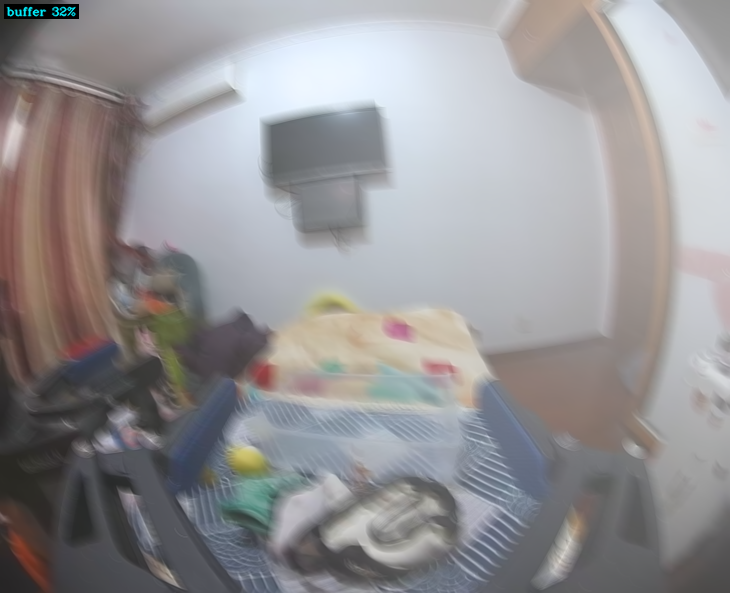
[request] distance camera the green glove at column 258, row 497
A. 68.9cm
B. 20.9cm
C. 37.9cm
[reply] B. 20.9cm
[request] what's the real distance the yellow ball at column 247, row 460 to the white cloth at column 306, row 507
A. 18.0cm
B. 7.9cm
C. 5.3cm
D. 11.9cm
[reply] D. 11.9cm
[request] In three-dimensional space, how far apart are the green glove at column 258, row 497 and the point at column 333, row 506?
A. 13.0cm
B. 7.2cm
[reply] B. 7.2cm
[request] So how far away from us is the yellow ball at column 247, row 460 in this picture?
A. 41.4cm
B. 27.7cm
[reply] B. 27.7cm
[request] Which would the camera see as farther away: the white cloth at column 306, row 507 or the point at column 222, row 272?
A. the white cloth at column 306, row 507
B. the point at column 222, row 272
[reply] B. the point at column 222, row 272
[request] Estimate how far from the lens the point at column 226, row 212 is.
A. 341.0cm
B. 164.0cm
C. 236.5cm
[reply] B. 164.0cm
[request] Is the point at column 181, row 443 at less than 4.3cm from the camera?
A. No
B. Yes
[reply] A. No
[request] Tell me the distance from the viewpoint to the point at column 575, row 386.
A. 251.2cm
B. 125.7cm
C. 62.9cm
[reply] B. 125.7cm
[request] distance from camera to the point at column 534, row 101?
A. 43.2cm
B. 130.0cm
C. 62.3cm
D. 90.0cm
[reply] B. 130.0cm
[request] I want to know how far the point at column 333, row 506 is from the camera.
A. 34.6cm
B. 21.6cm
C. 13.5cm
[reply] B. 21.6cm
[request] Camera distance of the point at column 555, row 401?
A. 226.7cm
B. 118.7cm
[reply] B. 118.7cm
